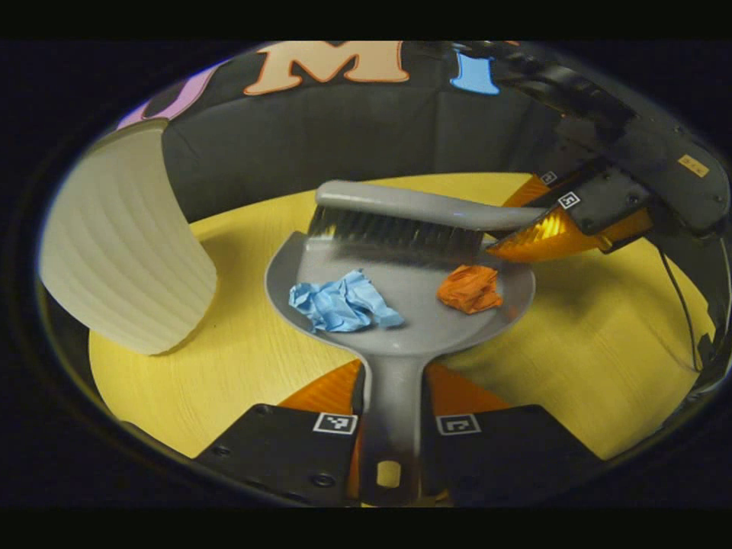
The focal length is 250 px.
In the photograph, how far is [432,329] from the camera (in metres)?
0.16

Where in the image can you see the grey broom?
[406, 216]

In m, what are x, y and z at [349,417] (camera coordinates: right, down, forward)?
(-0.008, 0.059, 0.075)

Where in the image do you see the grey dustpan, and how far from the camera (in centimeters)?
[415,286], 18.1 centimeters

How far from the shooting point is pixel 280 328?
192mm

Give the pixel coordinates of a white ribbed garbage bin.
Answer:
[125,245]

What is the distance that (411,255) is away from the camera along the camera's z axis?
7.63 inches

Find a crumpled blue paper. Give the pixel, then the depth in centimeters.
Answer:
(341,303), 16.5 centimeters

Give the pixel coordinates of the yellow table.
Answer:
(598,343)

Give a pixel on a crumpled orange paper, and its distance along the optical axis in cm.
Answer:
(471,288), 16.3 cm

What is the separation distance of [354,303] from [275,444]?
0.12m

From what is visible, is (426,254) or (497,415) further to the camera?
(426,254)

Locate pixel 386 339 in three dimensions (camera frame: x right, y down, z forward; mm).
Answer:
(13, 48, 154)

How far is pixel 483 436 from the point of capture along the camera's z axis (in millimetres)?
56

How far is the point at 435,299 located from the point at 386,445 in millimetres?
119

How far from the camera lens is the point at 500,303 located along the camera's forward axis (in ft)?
0.51

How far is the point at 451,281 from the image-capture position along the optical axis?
0.17 metres

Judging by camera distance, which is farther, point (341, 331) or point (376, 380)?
point (341, 331)

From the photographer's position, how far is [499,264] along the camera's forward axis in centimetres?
17.6

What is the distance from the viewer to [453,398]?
0.09m

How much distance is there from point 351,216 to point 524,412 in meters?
0.19

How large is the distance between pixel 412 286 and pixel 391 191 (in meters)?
0.08

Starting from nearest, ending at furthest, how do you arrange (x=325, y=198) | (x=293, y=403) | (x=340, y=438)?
(x=340, y=438), (x=293, y=403), (x=325, y=198)
